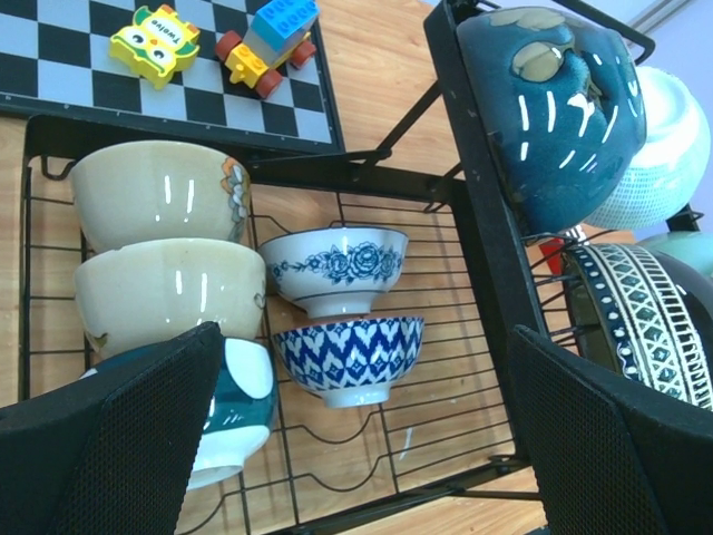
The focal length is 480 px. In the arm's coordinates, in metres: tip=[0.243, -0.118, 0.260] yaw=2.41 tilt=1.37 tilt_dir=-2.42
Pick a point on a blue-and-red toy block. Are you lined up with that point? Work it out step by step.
Blue-and-red toy block: pixel (267, 38)
Spot straight below the gripper: (232, 405)
Gap right in the picture ≈ -0.006 m (as if seen from straight overhead; perspective puts the point's pixel right of the landing spot)
Gap up in the picture ≈ 0.321 m
Picture right, in the arm's axes = (cos(yaw), sin(yaw)) = (cos(2.41), sin(2.41)) = (-0.744, 0.668)
Picture up, in the arm's axes = (-sin(yaw), cos(yaw)) = (-0.668, -0.744)
Move = gap right · picture right + gap up · picture up = -0.006 · (-0.744, 0.668) + 0.321 · (-0.668, -0.744) = (-0.210, -0.243) m
Target = tip + move = (0.243, -0.118) + (-0.210, -0.243) = (0.033, -0.361) m
Length of the move = √((-0.210)² + (-0.243)²) = 0.321 m
Lined up (within 0.02 m)? 0.321 ≥ 0.02, so no
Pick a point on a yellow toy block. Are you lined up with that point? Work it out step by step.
Yellow toy block: pixel (154, 42)
Spot straight below the gripper: (232, 405)
Gap right in the picture ≈ -0.091 m
Gap up in the picture ≈ 0.297 m
Picture right, in the arm's axes = (cos(yaw), sin(yaw)) = (cos(2.41), sin(2.41)) = (-0.744, 0.668)
Picture up, in the arm's axes = (-sin(yaw), cos(yaw)) = (-0.668, -0.744)
Move = gap right · picture right + gap up · picture up = -0.091 · (-0.744, 0.668) + 0.297 · (-0.668, -0.744) = (-0.131, -0.282) m
Target = tip + move = (0.243, -0.118) + (-0.131, -0.282) = (0.112, -0.400) m
Length of the move = √((-0.131)² + (-0.282)²) = 0.311 m
Lined up (within 0.02 m)? 0.311 ≥ 0.02, so no
